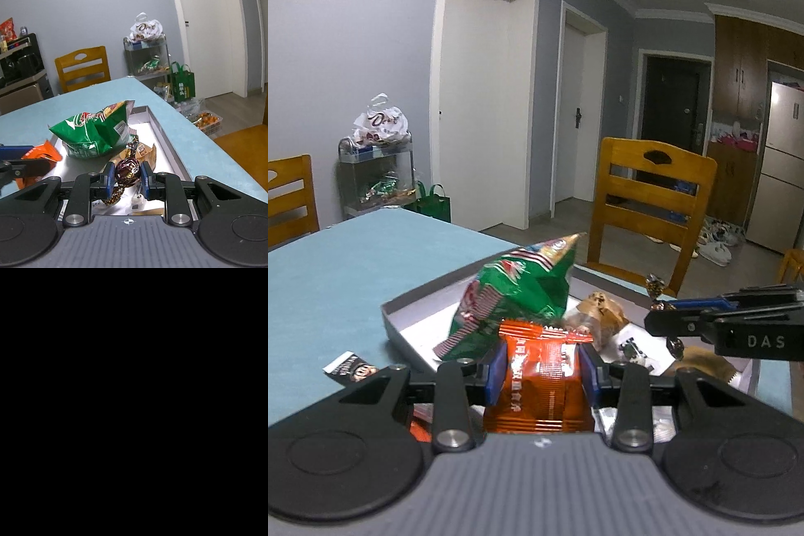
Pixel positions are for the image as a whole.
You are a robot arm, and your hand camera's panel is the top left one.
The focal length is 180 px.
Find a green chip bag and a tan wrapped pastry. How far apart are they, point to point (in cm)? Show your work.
Green chip bag: at (96, 133), depth ≈ 24.6 cm
Tan wrapped pastry: at (144, 150), depth ≈ 22.5 cm
Gap across the image ≈ 6.8 cm
Depth gap = 24.6 − 22.5 = 2.1 cm
Total distance = √(gap across the image² + depth gap²) = √(6.8² + 2.1²) = 7.1 cm
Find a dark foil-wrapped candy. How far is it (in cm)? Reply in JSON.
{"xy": [127, 169], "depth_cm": 13.7}
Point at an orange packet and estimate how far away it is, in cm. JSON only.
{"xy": [45, 153], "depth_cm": 18.4}
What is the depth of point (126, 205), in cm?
18.3
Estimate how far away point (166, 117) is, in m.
0.39
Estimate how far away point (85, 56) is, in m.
1.45
